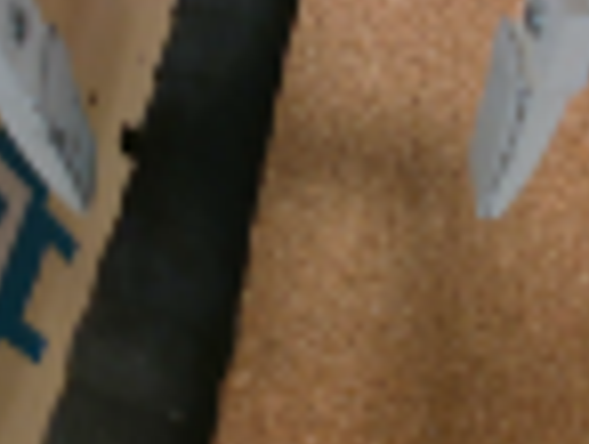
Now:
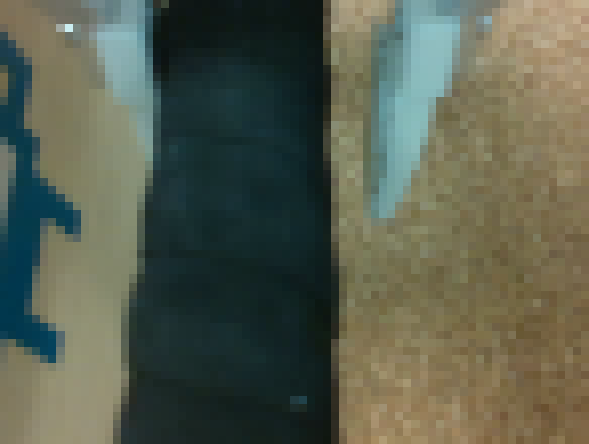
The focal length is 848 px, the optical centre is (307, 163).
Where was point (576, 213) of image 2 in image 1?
[508, 293]
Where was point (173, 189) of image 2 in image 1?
[122, 252]
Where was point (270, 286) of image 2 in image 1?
[174, 332]
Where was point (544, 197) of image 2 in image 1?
[483, 275]
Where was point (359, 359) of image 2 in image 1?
[303, 393]
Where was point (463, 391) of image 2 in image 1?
[386, 434]
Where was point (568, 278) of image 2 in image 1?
[491, 348]
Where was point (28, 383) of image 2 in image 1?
[14, 376]
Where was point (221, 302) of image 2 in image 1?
[138, 339]
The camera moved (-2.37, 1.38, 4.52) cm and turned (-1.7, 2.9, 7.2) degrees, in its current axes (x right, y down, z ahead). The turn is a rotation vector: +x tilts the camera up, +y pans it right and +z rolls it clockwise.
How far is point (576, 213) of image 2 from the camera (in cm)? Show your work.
Match in image 1: (508, 293)
Lens distortion: small
Corrected for the turn = (508, 293) rotated by (1.7, -2.9, -7.2) degrees = (475, 243)
Shift in x = 475 - 576 = -101 px
Pixels from centre = 475 - 307 = 168 px
Depth = (focal length * move right - pixels from centre * move ahead) / shift = (848 * (-2.37) - 168 * 4.52) / (-101) = (-2009.76 - 759.36) / (-101) = -2769.12 / (-101) = 27.4 cm
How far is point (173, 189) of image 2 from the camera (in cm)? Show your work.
Match in image 1: (122, 252)
Lens distortion: small
Corrected for the turn = (122, 252) rotated by (1.7, -2.9, -7.2) degrees = (88, 253)
Shift in x = 88 - 173 = -85 px
Pixels from centre = 88 - 307 = -219 px
Depth = (focal length * move right - pixels from centre * move ahead) / shift = (848 * (-2.37) - (-219) * 4.52) / (-85) = (-2009.76 - (-989.88)) / (-85) = -1019.88 / (-85) = 12.0 cm
